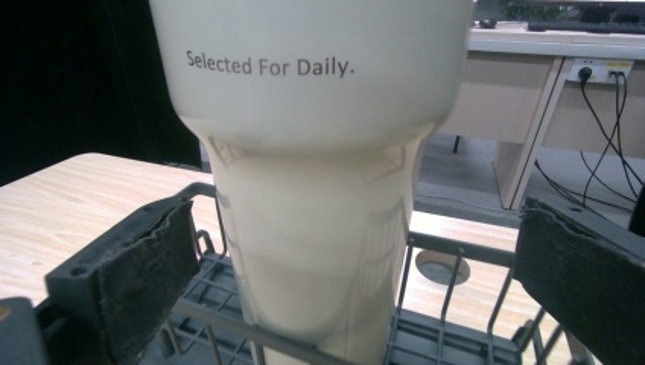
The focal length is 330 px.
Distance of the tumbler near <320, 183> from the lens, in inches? approximately 4 in
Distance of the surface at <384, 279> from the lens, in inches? approximately 5 in
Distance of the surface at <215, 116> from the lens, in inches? approximately 3 in
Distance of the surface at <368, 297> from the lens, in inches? approximately 5 in
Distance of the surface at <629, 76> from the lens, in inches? approximately 47 in
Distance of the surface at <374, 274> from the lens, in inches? approximately 5 in
